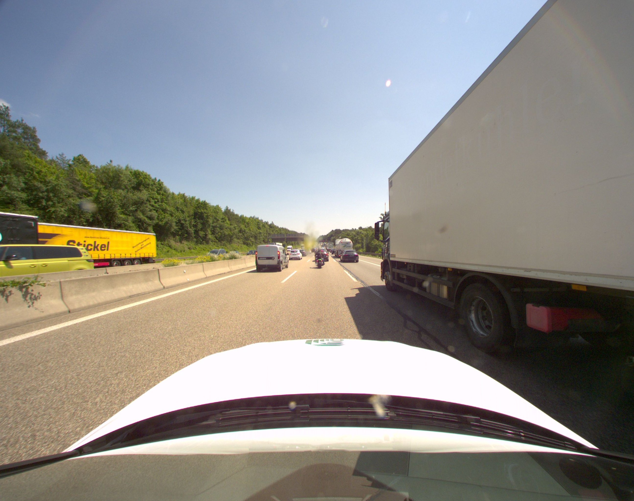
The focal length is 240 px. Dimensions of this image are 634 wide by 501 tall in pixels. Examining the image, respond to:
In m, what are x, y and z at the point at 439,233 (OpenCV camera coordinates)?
(2.29, -0.30, 4.59)

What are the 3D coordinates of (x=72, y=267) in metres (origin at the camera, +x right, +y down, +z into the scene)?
(-10.73, 0.77, 10.22)

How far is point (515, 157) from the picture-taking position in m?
2.77

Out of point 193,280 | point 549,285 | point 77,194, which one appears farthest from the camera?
point 77,194

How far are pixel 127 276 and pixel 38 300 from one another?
2532 mm

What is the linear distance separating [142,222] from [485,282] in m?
57.0

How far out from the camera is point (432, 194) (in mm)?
4877

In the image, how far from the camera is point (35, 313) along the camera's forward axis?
5.28m

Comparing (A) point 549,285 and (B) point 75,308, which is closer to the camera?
(A) point 549,285

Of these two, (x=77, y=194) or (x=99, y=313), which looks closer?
(x=99, y=313)

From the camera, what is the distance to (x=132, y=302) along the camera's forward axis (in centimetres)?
717

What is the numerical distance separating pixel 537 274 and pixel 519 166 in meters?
1.21

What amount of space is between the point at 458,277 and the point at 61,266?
47.1ft

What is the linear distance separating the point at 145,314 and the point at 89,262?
8.51 metres

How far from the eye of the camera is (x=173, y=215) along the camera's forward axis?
5603cm

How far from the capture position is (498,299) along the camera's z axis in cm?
316

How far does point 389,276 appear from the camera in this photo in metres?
8.33

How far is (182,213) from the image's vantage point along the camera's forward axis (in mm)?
61585

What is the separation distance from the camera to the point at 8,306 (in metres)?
4.94

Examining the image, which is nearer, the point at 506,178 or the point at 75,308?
the point at 506,178

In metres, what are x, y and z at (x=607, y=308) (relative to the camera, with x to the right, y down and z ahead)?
(3.15, 0.64, 2.62)

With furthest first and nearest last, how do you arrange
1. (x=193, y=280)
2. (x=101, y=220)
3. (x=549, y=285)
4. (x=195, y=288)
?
(x=101, y=220)
(x=193, y=280)
(x=195, y=288)
(x=549, y=285)

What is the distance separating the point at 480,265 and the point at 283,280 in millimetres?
9401
